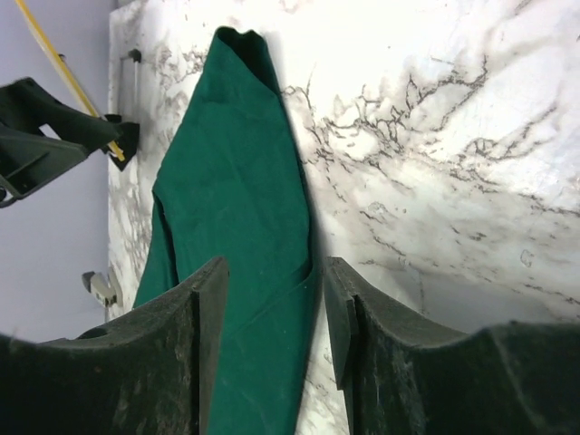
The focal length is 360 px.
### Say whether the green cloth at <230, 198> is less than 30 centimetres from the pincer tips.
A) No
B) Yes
B

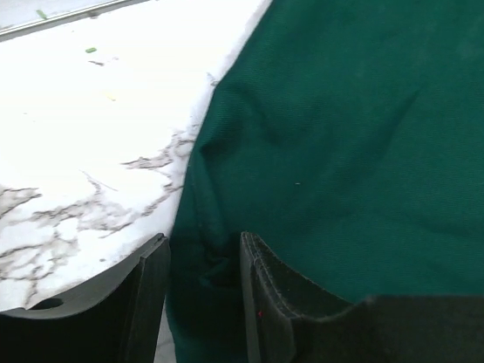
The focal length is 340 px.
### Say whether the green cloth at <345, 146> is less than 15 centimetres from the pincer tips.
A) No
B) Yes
B

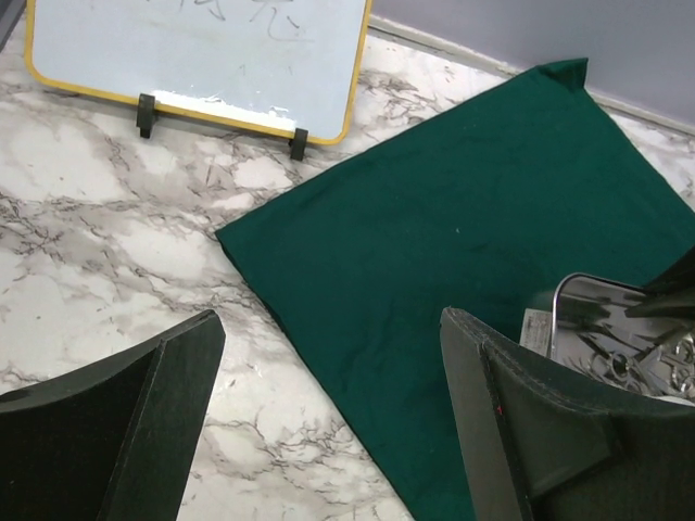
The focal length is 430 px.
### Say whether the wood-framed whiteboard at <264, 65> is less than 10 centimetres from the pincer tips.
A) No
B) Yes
A

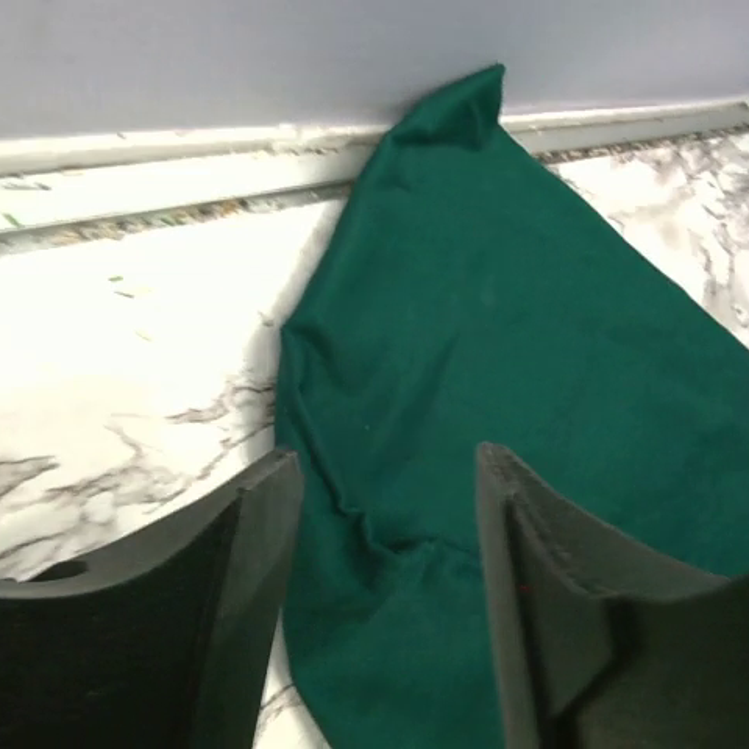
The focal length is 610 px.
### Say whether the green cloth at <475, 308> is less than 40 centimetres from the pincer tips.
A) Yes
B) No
A

